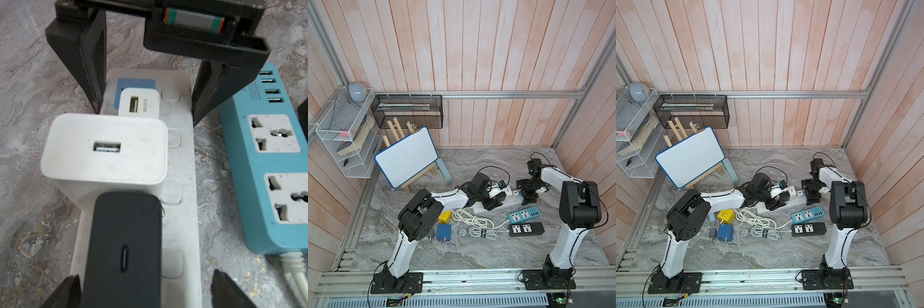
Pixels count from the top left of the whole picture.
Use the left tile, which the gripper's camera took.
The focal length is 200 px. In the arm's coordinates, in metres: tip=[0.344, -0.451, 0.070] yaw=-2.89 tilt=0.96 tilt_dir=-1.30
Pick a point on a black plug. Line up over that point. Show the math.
Black plug: at (124, 263)
Going straight down, the gripper lands at: (145, 281)
Gap right in the picture ≈ -0.007 m
Gap up in the picture ≈ 0.005 m
Picture right, in the arm's axes = (cos(yaw), sin(yaw)) = (cos(-2.89), sin(-2.89)) = (-0.969, -0.249)
Picture up, in the arm's axes = (-sin(yaw), cos(yaw)) = (0.249, -0.969)
Move = gap right × picture right + gap up × picture up = -0.007 × (-0.969, -0.249) + 0.005 × (0.249, -0.969) = (0.008, -0.003) m
Target = tip + move = (0.344, -0.451) + (0.008, -0.003) = (0.352, -0.454) m
Distance to move = √(0.008² + (-0.003)²) = 0.009 m
Lined up before the move (within 0.02 m)? 0.009 < 0.02, so yes
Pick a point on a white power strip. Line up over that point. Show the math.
White power strip: at (179, 232)
Going straight down, the gripper lands at: (145, 281)
Gap right in the picture ≈ 0.020 m
Gap up in the picture ≈ 0.025 m
Picture right, in the arm's axes = (cos(yaw), sin(yaw)) = (cos(-2.89), sin(-2.89)) = (-0.969, -0.249)
Picture up, in the arm's axes = (-sin(yaw), cos(yaw)) = (0.249, -0.969)
Move = gap right × picture right + gap up × picture up = 0.020 × (-0.969, -0.249) + 0.025 × (0.249, -0.969) = (-0.013, -0.029) m
Target = tip + move = (0.344, -0.451) + (-0.013, -0.029) = (0.331, -0.480) m
Distance to move = √((-0.013)² + (-0.029)²) = 0.032 m
Lined up before the move (within 0.02 m)? 0.032 ≥ 0.02, so no
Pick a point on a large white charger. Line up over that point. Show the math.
Large white charger: at (105, 150)
Going straight down, the gripper lands at: (145, 281)
Gap right in the picture ≈ -0.016 m
Gap up in the picture ≈ 0.045 m
Picture right, in the arm's axes = (cos(yaw), sin(yaw)) = (cos(-2.89), sin(-2.89)) = (-0.969, -0.249)
Picture up, in the arm's axes = (-sin(yaw), cos(yaw)) = (0.249, -0.969)
Move = gap right × picture right + gap up × picture up = -0.016 × (-0.969, -0.249) + 0.045 × (0.249, -0.969) = (0.027, -0.040) m
Target = tip + move = (0.344, -0.451) + (0.027, -0.040) = (0.371, -0.491) m
Distance to move = √(0.027² + (-0.040)²) = 0.048 m
Lined up before the move (within 0.02 m)? 0.048 ≥ 0.02, so no
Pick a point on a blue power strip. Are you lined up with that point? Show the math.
Blue power strip: at (279, 169)
Going straight down, the gripper lands at: (145, 281)
Gap right in the picture ≈ 0.096 m
Gap up in the picture ≈ 0.066 m
Picture right, in the arm's axes = (cos(yaw), sin(yaw)) = (cos(-2.89), sin(-2.89)) = (-0.969, -0.249)
Picture up, in the arm's axes = (-sin(yaw), cos(yaw)) = (0.249, -0.969)
Move = gap right × picture right + gap up × picture up = 0.096 × (-0.969, -0.249) + 0.066 × (0.249, -0.969) = (-0.077, -0.088) m
Target = tip + move = (0.344, -0.451) + (-0.077, -0.088) = (0.267, -0.539) m
Distance to move = √((-0.077)² + (-0.088)²) = 0.117 m
Lined up (within 0.02 m)? 0.117 ≥ 0.02, so no
